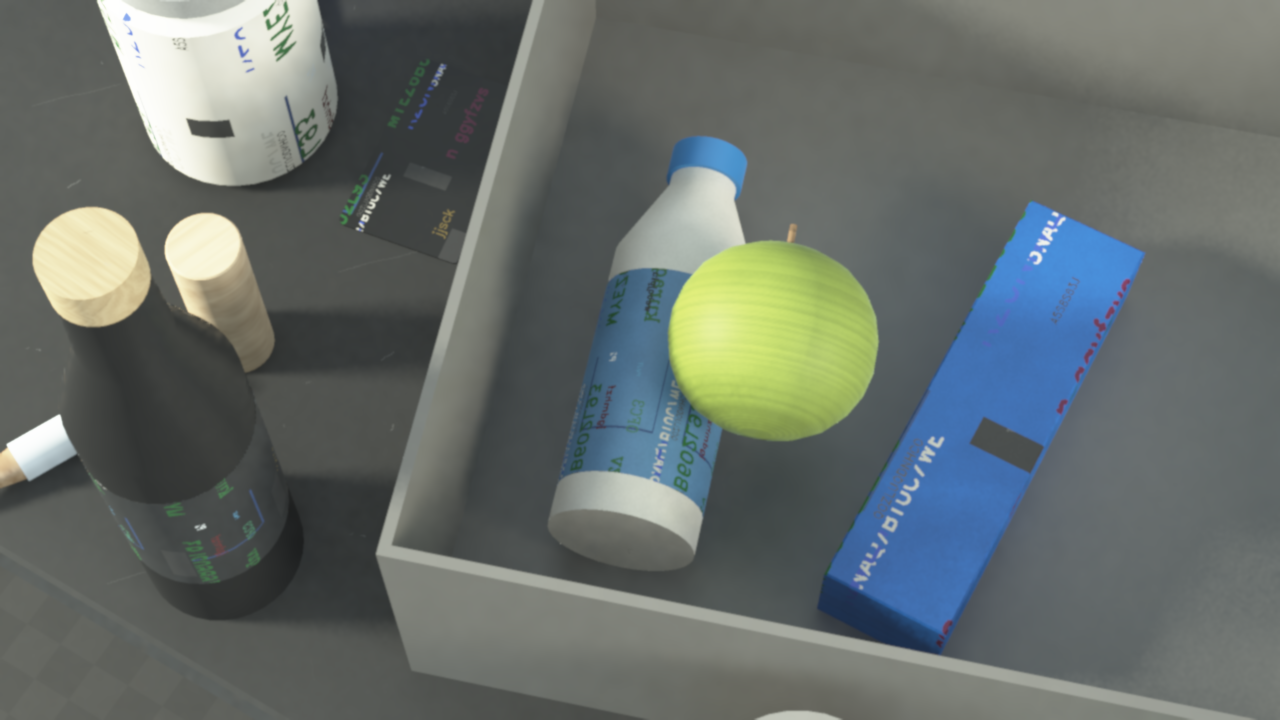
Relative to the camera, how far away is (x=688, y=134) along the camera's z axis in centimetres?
91.1

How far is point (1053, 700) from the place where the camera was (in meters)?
0.693

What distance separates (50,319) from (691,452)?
0.888 ft

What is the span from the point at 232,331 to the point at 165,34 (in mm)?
114

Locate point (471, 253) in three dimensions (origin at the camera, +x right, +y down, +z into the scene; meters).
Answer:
(-0.058, -0.036, 0.754)

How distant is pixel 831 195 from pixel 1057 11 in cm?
11.6

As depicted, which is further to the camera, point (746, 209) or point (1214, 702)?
point (746, 209)

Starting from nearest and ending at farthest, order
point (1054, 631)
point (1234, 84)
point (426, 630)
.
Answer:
point (426, 630) < point (1054, 631) < point (1234, 84)

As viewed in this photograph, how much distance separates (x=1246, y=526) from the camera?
2.739 feet

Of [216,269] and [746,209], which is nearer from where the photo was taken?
[216,269]

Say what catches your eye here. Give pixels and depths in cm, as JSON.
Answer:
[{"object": "cylinder", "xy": [221, 284], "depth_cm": 80.2}, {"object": "card", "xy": [429, 163], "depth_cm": 90.8}]

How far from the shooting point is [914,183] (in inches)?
35.47

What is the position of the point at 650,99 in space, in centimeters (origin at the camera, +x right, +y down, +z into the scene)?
(0.4, -10.9, 91.9)

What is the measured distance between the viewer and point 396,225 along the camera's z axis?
0.895 meters

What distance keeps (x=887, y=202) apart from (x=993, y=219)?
43 mm

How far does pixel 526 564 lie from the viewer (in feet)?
2.719

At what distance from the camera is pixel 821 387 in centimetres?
75.3

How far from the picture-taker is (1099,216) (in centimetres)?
89.4
